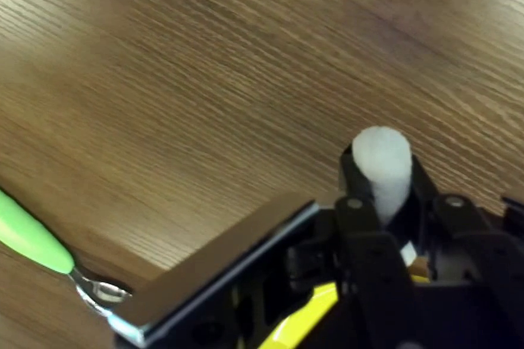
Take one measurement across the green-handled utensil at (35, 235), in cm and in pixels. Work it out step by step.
Actual size ~ 2.1 cm
Edge pixels: (21, 254), (44, 225)
Size in pixels = sqrt((44 - 21)**2 + (254 - 225)**2) = 37 px
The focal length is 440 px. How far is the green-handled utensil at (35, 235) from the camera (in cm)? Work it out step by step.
Distance = focal length * actual size / size in pixels = 440 * 2.1 / 37 = 25.0 cm
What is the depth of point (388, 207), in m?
0.128
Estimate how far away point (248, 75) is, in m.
0.232
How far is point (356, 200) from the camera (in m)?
0.133
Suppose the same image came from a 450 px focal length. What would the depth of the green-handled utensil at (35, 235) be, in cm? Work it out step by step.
Distance = focal length * actual size / size in pixels = 450 * 2.1 / 37 = 25.5 cm
